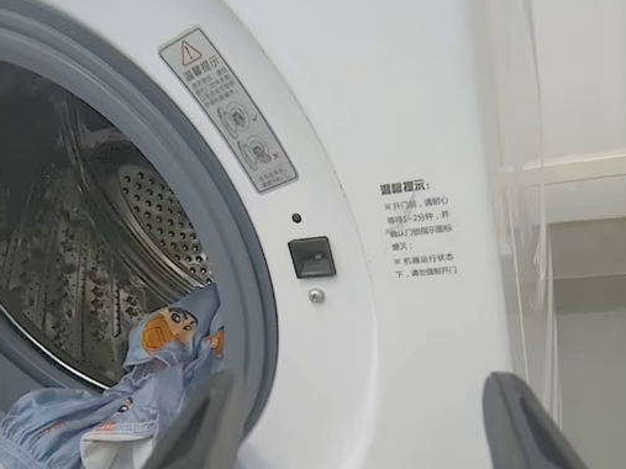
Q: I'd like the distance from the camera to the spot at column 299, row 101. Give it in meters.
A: 0.272 meters.
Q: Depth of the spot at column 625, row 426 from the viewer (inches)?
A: 29.8 inches.
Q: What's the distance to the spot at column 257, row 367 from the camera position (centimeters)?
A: 35.3 centimeters.
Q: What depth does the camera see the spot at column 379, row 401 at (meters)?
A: 0.315 meters.
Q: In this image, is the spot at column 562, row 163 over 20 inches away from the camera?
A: Yes.
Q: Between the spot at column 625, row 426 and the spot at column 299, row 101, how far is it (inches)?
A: 28.2 inches.
